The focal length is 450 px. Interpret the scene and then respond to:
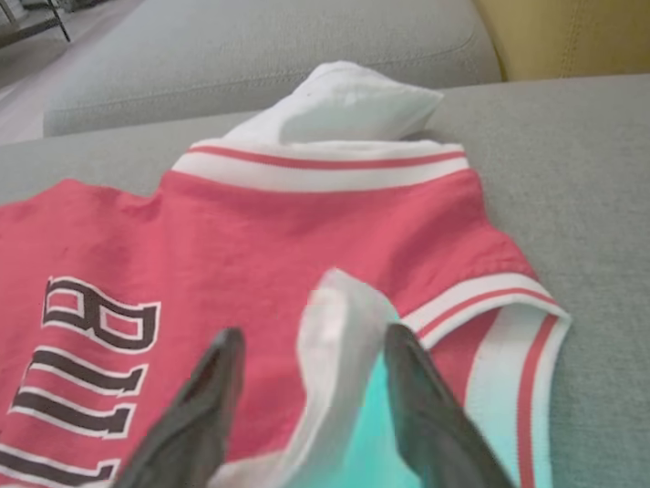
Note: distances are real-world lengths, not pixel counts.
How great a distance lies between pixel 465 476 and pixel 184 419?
4.9 centimetres

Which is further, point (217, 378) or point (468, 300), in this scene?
point (468, 300)

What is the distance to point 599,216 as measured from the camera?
0.187m

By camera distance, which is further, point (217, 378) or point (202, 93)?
point (202, 93)

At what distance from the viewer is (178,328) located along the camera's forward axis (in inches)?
6.16

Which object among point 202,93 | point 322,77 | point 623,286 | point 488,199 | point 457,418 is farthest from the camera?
point 202,93

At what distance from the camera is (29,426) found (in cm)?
13.1

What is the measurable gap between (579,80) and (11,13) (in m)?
3.467

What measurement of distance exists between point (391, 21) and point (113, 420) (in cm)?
50.7

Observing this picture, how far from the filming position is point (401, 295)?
16.0cm

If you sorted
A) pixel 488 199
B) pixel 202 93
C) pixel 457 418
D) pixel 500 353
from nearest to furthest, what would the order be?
1. pixel 457 418
2. pixel 500 353
3. pixel 488 199
4. pixel 202 93

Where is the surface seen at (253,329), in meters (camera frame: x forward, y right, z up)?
(0.155, -0.025, -0.030)

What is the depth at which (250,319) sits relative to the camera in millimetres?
158

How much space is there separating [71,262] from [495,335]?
167 mm

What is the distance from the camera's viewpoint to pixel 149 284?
0.187m

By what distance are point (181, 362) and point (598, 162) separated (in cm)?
20.4

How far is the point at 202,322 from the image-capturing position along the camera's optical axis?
15.6 centimetres

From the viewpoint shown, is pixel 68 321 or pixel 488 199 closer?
pixel 68 321

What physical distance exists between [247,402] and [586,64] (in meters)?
0.446

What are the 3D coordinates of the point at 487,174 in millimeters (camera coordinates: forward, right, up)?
(219, 76, 32)

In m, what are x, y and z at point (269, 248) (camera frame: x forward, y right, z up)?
(0.183, -0.023, -0.002)

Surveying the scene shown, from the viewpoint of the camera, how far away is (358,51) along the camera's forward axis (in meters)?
0.499

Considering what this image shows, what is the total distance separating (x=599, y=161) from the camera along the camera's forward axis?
21.9cm
